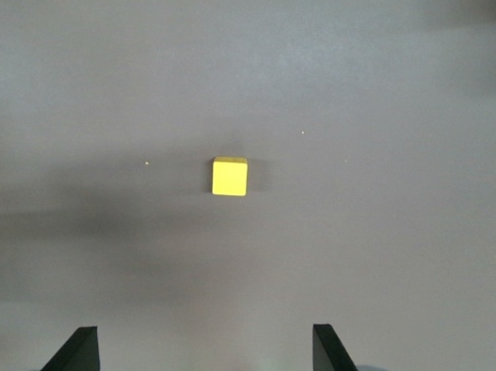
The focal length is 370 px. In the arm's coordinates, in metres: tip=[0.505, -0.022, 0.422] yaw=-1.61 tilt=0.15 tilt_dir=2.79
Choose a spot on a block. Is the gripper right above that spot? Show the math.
Block: at (231, 170)
Where the gripper would land: (232, 172)
Offset right in the image: about -0.002 m
Offset up in the image: about 0.003 m
Image right, in the arm's axes = (cos(yaw), sin(yaw)) = (cos(-1.61), sin(-1.61)) = (-0.039, -0.999)
Image up, in the arm's axes = (-sin(yaw), cos(yaw)) = (0.999, -0.039)
Move = offset right * image right + offset up * image up = -0.002 * (-0.039, -0.999) + 0.003 * (0.999, -0.039) = (0.003, 0.002) m
Target = tip + move = (0.505, -0.022) + (0.003, 0.002) = (0.508, -0.020) m
Distance to move = sqrt(0.003^2 + 0.002^2) = 0.004 m
Lined up (within 0.02 m)? 0.004 < 0.02, so yes
